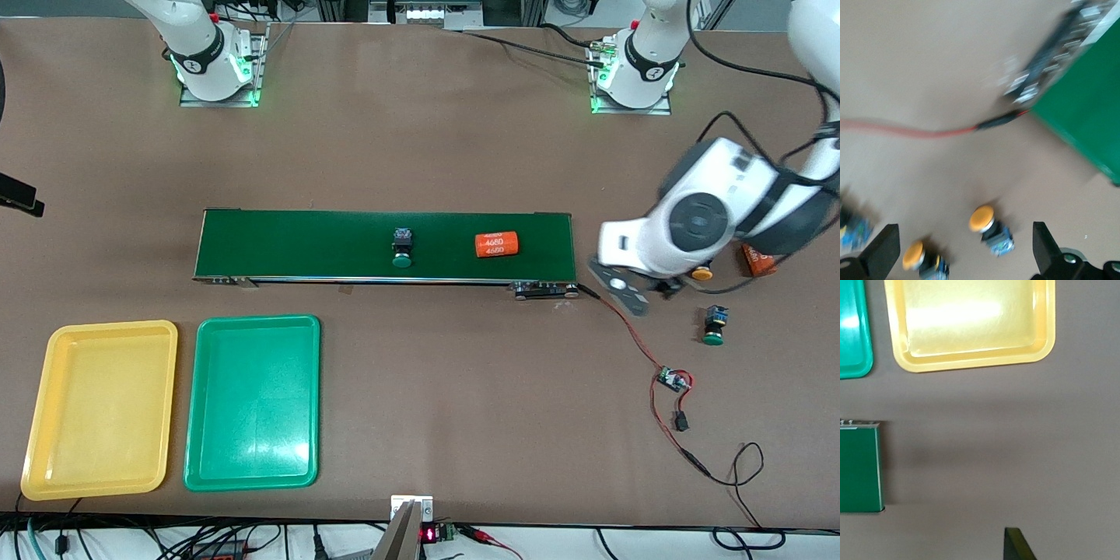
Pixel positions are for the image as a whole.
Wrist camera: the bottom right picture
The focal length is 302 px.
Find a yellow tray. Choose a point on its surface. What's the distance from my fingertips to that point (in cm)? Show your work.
Where the fingertips would meet: pixel (918, 534), depth ≈ 16.4 cm
Yellow tray: pixel (967, 299), depth ≈ 49.9 cm
Ahead = object depth - fingertip depth = 49.9 - 16.4 = 33.5 cm
Right of the fingertips ≈ 6.0 cm
Down from the fingertips ≈ -26.8 cm
Straight-line distance = sqrt(ahead^2 + right^2 + down^2) = sqrt(33.5^2 + 6.0^2 + (-26.8)^2) = 43.3 cm
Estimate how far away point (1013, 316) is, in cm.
50.4
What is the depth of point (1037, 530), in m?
0.592
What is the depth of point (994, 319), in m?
0.506
